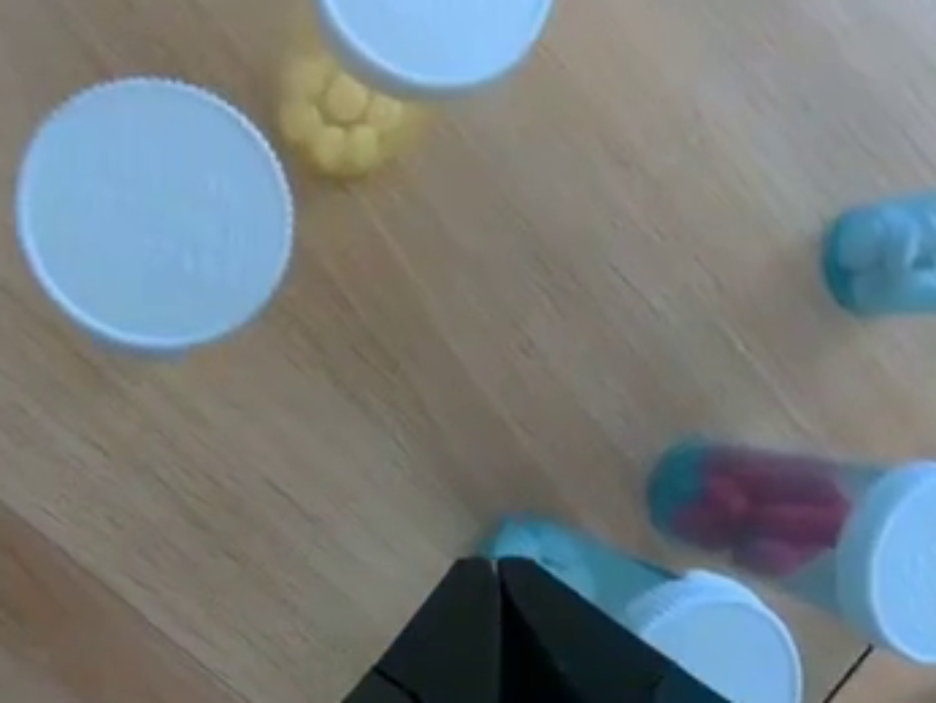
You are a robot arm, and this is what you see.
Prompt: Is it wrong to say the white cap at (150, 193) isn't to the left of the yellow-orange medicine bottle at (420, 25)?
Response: Yes.

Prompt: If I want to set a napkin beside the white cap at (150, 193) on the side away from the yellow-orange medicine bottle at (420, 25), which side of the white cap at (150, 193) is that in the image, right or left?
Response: Left.

